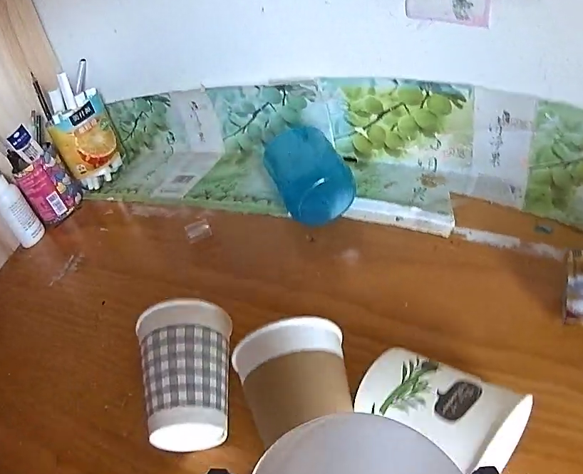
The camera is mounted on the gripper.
sensor-to-pixel (416, 255) distance	364 mm
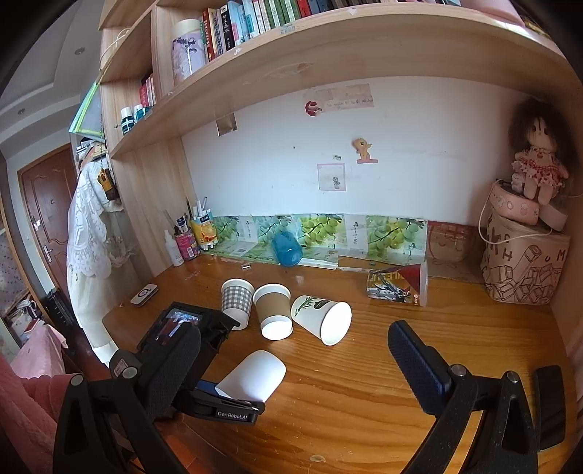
sensor-to-pixel (181, 92) distance	252 mm
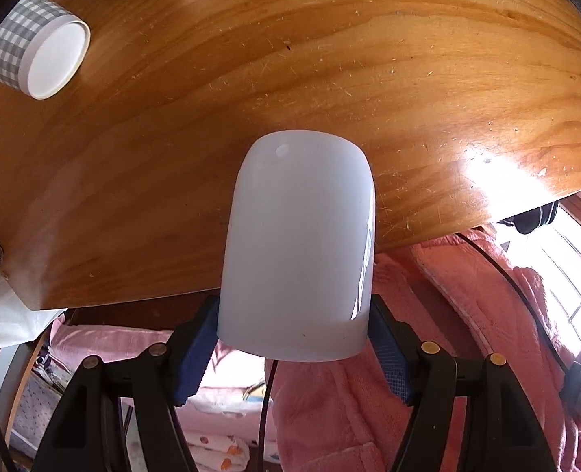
sensor-to-pixel (125, 208) distance	157 mm
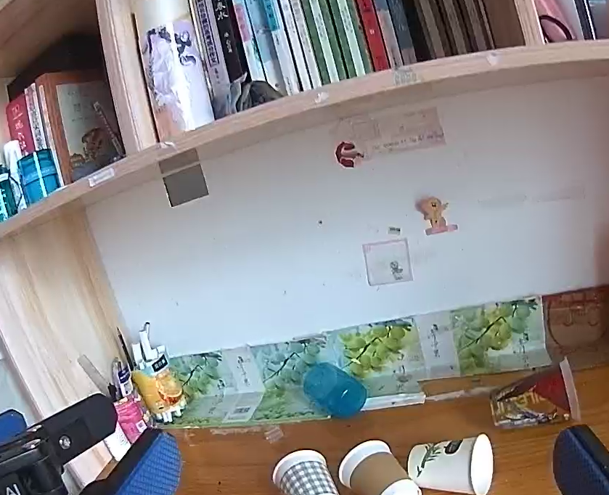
sensor-to-pixel (374, 315) distance	734 mm
